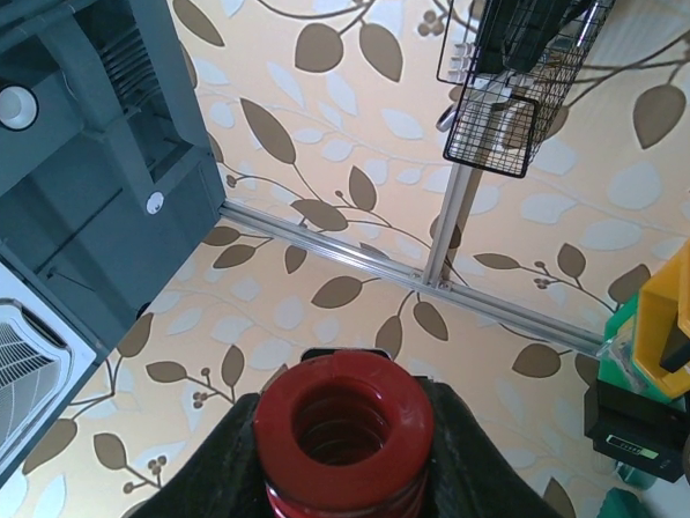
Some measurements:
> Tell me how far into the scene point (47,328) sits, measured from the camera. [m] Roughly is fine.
~1.88 m
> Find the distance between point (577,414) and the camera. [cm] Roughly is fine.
~82 cm
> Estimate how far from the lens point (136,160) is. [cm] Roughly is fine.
~212 cm
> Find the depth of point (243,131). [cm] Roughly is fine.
~84 cm
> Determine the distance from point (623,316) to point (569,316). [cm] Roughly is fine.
~10 cm
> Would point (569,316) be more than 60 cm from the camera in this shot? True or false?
true
